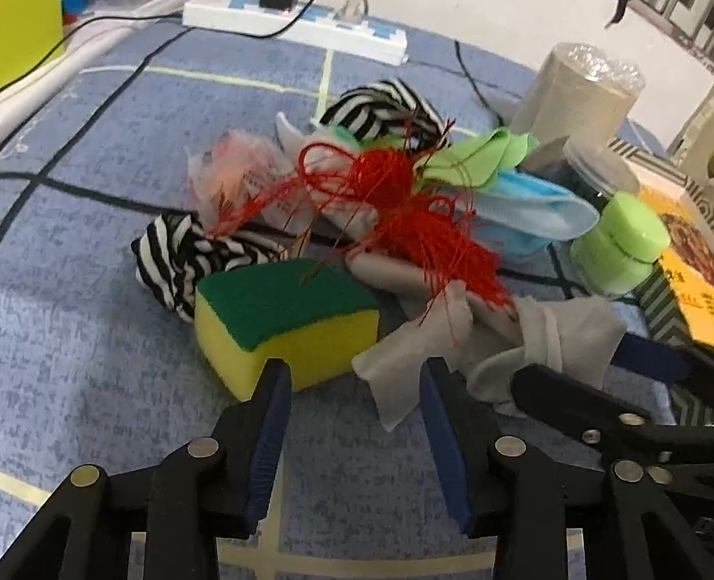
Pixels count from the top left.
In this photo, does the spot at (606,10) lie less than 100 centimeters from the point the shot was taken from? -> Yes.
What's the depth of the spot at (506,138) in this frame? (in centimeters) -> 18.2 centimeters.
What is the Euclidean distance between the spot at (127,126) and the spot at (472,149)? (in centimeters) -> 22.0 centimeters.
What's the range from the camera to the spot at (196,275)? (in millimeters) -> 157 millimeters.
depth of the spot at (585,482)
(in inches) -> 2.7 inches.
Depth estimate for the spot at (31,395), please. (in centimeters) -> 12.0 centimeters.
